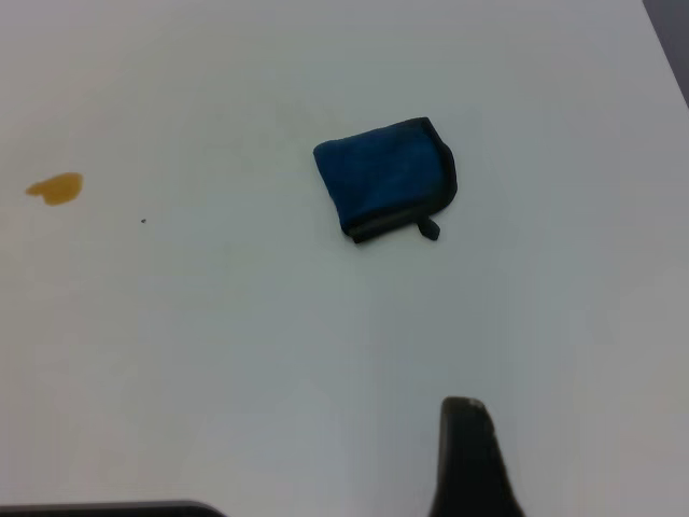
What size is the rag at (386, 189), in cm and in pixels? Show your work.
Physical span ≈ 11.4 cm
Edges: (334, 203), (455, 171)
Span in pixels = √((455 − 334)² + (203 − 171)²) = 125 px
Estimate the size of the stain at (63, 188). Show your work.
Physical span ≈ 4.2 cm
Edges: (37, 197), (82, 182)
Span in pixels = √((82 − 37)² + (197 − 182)²) = 47 px
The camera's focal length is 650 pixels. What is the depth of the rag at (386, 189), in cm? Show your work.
Distance = focal length × physical span ÷ span in pixels = 650 × 11.4 ÷ 125 = 59.3 cm
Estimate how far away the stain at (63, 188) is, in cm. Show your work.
Distance = focal length × physical span ÷ span in pixels = 650 × 4.2 ÷ 47 = 58.1 cm
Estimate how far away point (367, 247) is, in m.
0.556
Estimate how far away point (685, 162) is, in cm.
58.7
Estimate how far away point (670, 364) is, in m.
0.488
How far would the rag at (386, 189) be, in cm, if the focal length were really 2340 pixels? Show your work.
Distance = focal length × physical span ÷ span in pixels = 2340 × 11.4 ÷ 125 = 213.4 cm
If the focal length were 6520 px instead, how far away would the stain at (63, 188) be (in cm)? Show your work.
Distance = focal length × physical span ÷ span in pixels = 6520 × 4.2 ÷ 47 = 582.6 cm
